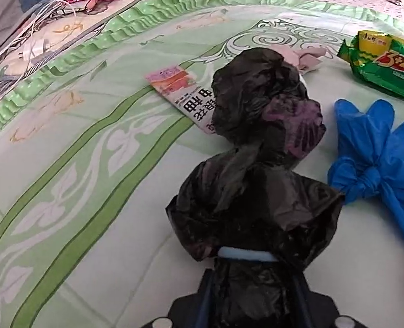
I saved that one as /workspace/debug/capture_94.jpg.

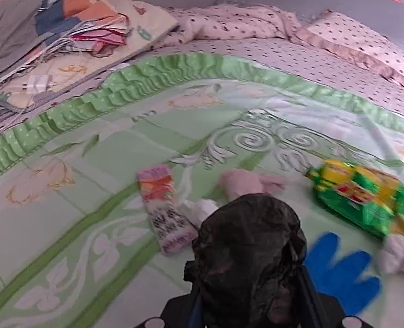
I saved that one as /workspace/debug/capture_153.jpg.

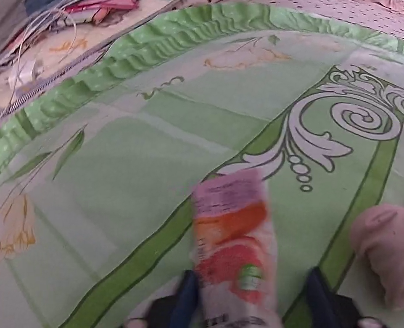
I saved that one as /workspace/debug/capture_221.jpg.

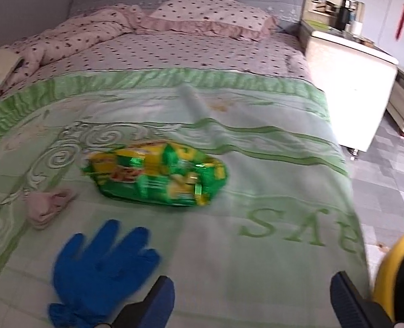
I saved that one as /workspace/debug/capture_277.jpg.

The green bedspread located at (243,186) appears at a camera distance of 0.344 m.
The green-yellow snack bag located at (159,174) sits 0.311 m from the camera.
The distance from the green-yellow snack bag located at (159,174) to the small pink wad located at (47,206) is 0.157 m.
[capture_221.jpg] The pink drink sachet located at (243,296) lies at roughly 0.091 m from the camera.
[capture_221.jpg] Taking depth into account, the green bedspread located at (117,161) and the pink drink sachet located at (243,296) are 0.141 m apart.
